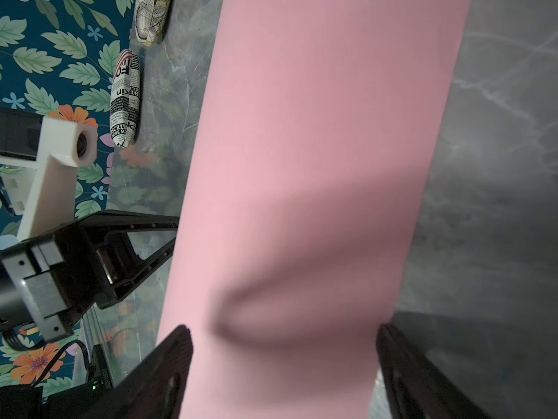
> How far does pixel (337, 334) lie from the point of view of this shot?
approximately 3.9 inches
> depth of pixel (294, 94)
approximately 4.0 inches
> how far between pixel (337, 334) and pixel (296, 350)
approximately 0.8 inches
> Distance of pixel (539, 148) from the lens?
approximately 2.8 inches
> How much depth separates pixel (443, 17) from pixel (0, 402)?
approximately 8.3 inches
